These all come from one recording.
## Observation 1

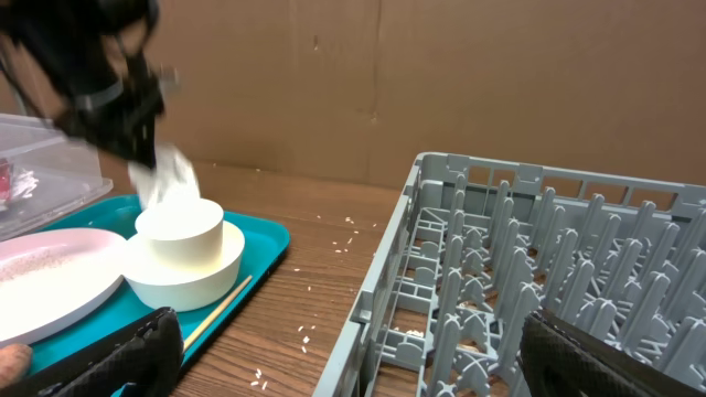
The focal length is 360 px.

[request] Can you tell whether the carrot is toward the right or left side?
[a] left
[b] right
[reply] [a]
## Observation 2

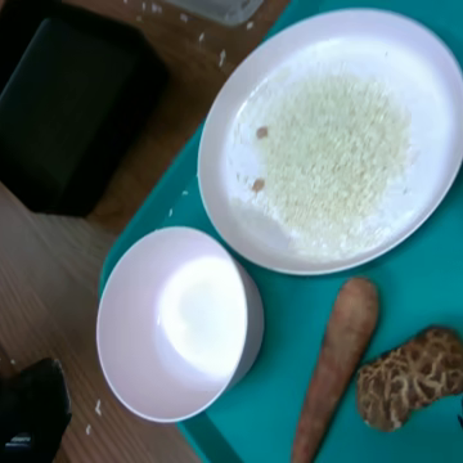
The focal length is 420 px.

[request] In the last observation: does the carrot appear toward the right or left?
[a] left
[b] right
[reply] [b]
